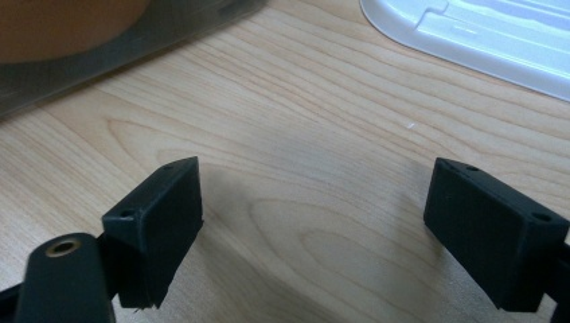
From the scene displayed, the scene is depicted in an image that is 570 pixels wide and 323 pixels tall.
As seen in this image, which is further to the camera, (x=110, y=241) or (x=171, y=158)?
(x=171, y=158)

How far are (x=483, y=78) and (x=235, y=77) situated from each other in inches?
4.43

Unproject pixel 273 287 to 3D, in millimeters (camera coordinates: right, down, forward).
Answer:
(-3, 40, 93)

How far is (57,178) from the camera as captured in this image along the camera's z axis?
115 mm

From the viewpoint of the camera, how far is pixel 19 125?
128 millimetres

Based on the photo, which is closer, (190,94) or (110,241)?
(110,241)

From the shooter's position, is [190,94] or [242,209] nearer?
[242,209]

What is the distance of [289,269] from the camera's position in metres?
0.095

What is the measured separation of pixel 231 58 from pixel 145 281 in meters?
0.111

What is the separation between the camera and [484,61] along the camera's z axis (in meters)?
0.129

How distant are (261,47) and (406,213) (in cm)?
10.2

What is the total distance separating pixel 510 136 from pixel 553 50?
0.046m

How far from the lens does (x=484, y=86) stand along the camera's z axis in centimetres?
12.8

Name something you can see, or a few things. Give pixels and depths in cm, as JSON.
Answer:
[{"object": "white lid", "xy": [472, 32], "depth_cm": 13.2}]

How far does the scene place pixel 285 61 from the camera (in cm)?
14.0

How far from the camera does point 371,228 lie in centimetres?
10.0

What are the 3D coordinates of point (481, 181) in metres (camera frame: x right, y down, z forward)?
(0.049, 0.005, 0.071)

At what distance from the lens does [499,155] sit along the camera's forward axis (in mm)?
112
